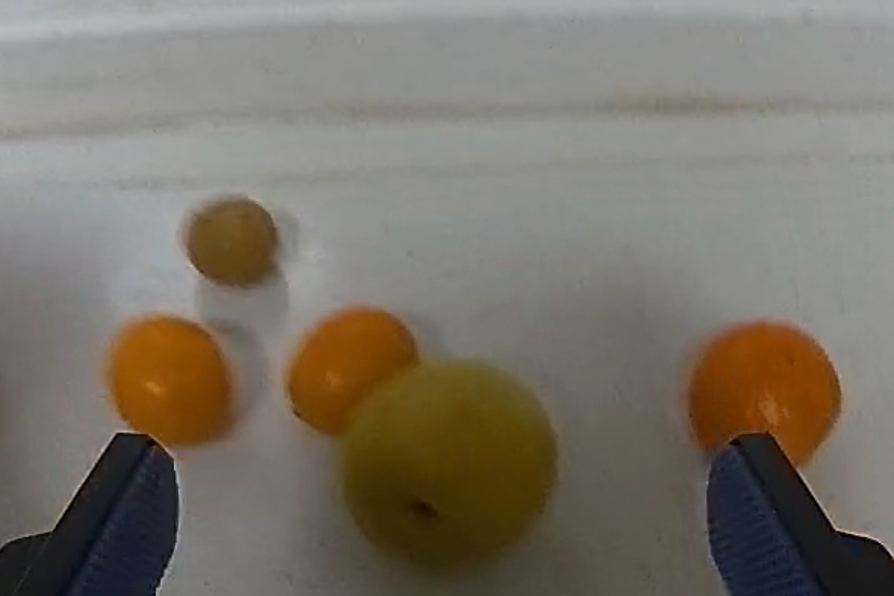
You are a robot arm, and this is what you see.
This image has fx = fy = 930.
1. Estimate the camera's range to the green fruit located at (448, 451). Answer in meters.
0.185 meters.
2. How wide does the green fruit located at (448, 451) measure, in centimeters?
4.6 centimeters.
